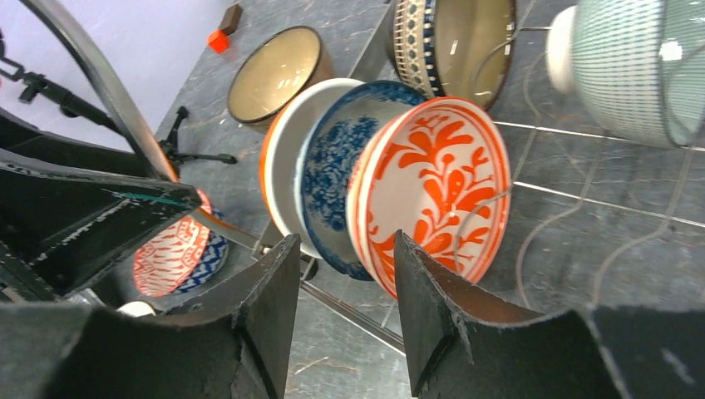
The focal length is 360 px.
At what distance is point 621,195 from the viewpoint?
23.1 cm

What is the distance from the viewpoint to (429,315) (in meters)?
0.071

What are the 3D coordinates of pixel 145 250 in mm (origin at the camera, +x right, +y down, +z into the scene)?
(-228, 55, 395)

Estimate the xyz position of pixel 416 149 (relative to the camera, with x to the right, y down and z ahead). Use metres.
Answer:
(0.041, -0.032, 0.226)

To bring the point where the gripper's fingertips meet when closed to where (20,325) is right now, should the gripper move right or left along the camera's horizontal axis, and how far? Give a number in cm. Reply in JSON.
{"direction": "left", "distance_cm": 2.9}

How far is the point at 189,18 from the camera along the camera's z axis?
0.708m

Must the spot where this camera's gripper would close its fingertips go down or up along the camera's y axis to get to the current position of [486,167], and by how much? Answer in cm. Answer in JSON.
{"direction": "up", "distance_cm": 3.7}

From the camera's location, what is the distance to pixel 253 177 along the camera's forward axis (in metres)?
0.433

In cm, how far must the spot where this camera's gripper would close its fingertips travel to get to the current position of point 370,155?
4.4

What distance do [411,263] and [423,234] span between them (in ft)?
0.436

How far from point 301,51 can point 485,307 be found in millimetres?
394

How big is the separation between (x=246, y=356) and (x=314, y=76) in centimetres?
32.4

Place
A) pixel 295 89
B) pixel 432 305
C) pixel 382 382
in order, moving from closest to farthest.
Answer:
pixel 432 305
pixel 382 382
pixel 295 89

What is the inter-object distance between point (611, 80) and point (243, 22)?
62.7cm

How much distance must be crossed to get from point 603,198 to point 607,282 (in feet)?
0.184

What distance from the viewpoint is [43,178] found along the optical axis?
0.159 metres

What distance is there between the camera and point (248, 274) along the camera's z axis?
0.324 feet

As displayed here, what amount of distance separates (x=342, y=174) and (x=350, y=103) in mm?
58

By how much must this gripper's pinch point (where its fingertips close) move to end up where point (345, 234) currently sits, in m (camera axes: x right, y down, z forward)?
(-0.002, 0.006, 0.086)

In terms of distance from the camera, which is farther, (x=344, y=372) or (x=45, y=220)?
(x=344, y=372)

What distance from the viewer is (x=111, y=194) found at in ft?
0.588

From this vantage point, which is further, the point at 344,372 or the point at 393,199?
the point at 344,372

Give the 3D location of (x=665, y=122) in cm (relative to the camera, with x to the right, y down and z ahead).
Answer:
(13.8, -3.4, 15.6)

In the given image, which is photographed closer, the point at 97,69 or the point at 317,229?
the point at 97,69

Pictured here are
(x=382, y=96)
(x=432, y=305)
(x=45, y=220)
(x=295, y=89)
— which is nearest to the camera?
(x=432, y=305)

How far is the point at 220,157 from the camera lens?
46.2 centimetres

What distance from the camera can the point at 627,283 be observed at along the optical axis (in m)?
0.211
